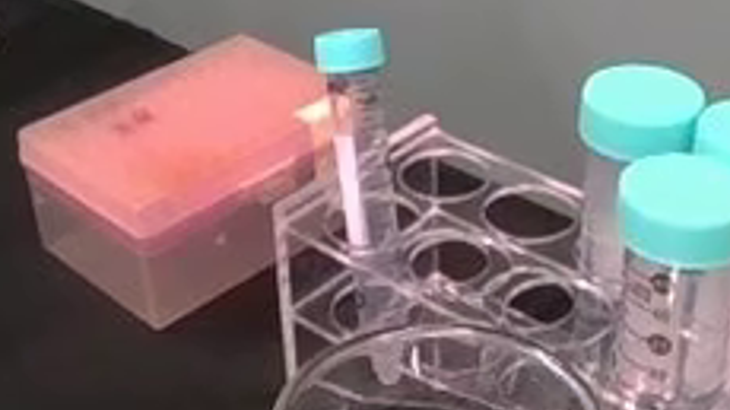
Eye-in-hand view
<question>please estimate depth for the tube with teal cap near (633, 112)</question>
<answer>34 centimetres</answer>
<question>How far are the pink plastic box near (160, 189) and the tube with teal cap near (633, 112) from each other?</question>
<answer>18 centimetres</answer>
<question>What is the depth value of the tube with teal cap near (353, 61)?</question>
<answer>38 centimetres</answer>
